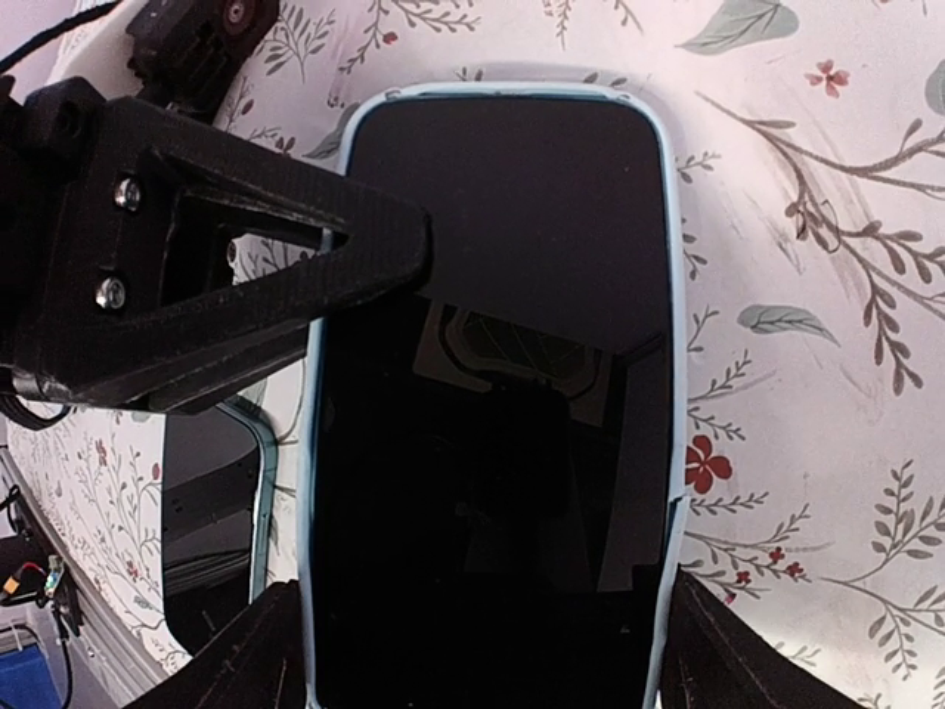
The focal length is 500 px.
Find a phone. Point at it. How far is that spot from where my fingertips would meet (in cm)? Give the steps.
Where the fingertips would meet: pixel (481, 609), depth ≈ 9.3 cm
Phone: pixel (496, 439), depth ≈ 9.6 cm
Forward = object depth − fingertip depth = 9.6 − 9.3 = 0.3 cm
Right of the fingertips ≈ 0.3 cm
Down from the fingertips ≈ -3.6 cm
Straight-line distance = √(forward² + right² + down²) = √(0.3² + 0.3² + (-3.6)²) = 3.6 cm
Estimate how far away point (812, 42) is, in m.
0.09
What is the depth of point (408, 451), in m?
0.10
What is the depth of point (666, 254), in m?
0.10
